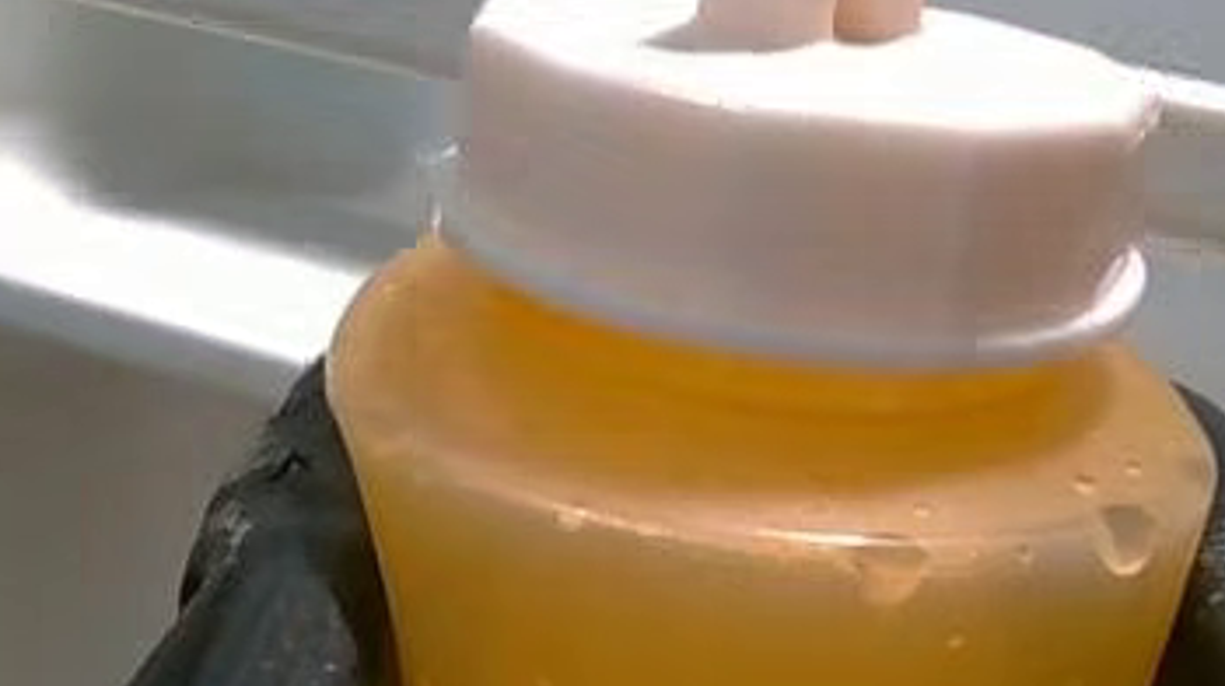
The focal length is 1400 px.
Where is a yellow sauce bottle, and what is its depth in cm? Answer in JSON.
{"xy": [785, 502], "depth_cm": 5.9}
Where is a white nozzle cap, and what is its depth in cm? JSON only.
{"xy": [775, 155], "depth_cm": 5.7}
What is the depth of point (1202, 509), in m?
0.067
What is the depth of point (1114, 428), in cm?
6.8
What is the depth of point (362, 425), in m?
0.066
